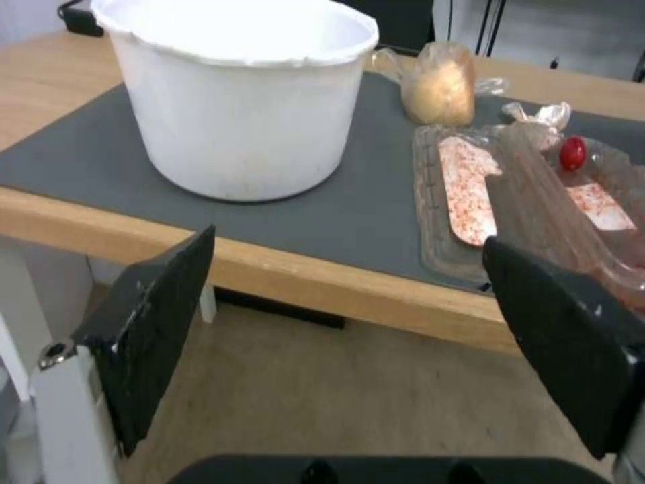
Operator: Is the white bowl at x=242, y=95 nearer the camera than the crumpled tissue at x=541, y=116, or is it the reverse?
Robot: Looking at the white bowl at x=242, y=95 and the crumpled tissue at x=541, y=116, what sits nearer the lens is the white bowl.
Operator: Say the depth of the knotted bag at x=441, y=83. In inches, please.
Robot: The camera is separated from the knotted bag at x=441, y=83 by 16 inches.
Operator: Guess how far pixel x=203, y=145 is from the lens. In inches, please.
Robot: The distance from the camera to pixel x=203, y=145 comes out to 9 inches.
